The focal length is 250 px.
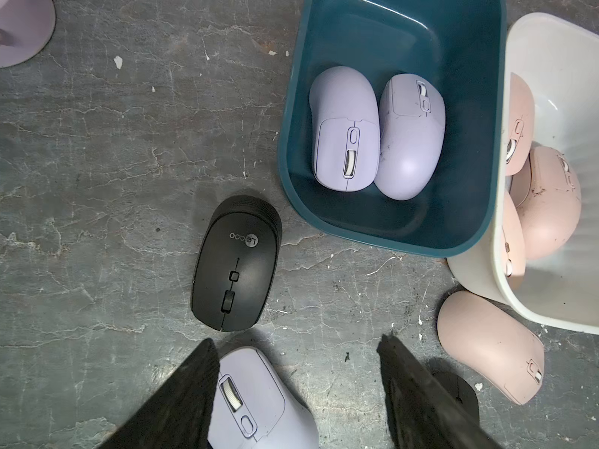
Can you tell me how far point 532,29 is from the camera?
21.6cm

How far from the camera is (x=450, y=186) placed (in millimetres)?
220

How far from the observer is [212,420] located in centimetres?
17.8

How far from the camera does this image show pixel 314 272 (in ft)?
0.739

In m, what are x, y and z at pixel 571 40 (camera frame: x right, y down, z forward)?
(0.254, -0.160, 0.227)

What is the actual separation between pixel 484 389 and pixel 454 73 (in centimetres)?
28.8

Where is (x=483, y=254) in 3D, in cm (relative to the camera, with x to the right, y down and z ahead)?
(14.1, 2.1, 19.2)

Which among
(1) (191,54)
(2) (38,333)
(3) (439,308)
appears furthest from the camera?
(3) (439,308)

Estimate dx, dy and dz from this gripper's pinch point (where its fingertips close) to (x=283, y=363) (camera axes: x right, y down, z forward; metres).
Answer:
(-0.014, 0.062, 0.118)

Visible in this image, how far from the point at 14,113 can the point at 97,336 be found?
17.3 centimetres

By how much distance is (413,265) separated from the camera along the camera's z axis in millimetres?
243

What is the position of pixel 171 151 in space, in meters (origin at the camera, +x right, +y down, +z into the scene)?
(-0.107, -0.058, 0.210)

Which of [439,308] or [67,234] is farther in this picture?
[439,308]

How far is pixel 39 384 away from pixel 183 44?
271 mm

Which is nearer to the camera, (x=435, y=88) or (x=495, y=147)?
(x=495, y=147)

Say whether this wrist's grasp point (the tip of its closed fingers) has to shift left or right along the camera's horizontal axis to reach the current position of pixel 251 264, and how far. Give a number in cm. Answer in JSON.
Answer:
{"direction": "left", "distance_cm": 3.5}

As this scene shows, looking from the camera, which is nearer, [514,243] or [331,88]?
[331,88]

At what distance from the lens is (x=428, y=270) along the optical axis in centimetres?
24.6

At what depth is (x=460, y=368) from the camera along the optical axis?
0.800ft

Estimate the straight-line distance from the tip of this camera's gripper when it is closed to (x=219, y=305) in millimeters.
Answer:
110

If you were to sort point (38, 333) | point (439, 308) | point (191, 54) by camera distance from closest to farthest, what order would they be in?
1. point (38, 333)
2. point (191, 54)
3. point (439, 308)

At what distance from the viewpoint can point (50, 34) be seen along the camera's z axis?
0.647ft

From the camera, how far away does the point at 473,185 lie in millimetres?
199

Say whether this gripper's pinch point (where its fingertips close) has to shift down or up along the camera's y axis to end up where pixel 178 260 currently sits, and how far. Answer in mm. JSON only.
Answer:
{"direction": "up", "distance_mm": 20}

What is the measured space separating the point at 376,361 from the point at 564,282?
0.213 metres

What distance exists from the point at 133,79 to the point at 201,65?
0.185 feet

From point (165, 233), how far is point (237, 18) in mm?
195
